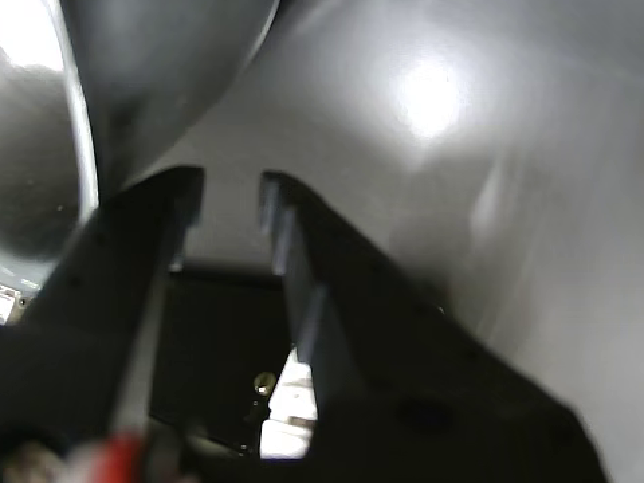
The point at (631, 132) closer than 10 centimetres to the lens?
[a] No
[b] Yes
a
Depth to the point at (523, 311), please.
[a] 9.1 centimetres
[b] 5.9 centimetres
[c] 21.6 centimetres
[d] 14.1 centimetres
c
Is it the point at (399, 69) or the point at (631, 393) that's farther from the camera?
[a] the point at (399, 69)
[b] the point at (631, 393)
b
